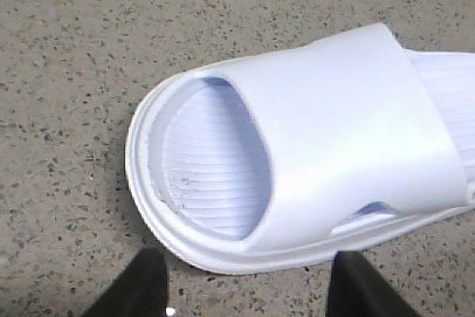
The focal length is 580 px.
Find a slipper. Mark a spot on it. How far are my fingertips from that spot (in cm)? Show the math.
Where the fingertips would meet: at (251, 290), depth ≈ 11.6 cm
Slipper: at (284, 158), depth ≈ 21.5 cm
Ahead = object depth − fingertip depth = 21.5 − 11.6 = 9.9 cm
Right of the fingertips ≈ 1.2 cm
Down from the fingertips ≈ -2.1 cm
Straight-line distance = √(ahead² + right² + down²) = √(9.9² + 1.2² + (-2.1)²) = 10.2 cm
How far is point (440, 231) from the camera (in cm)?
28.0
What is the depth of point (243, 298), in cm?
22.9
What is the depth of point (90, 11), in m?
0.277
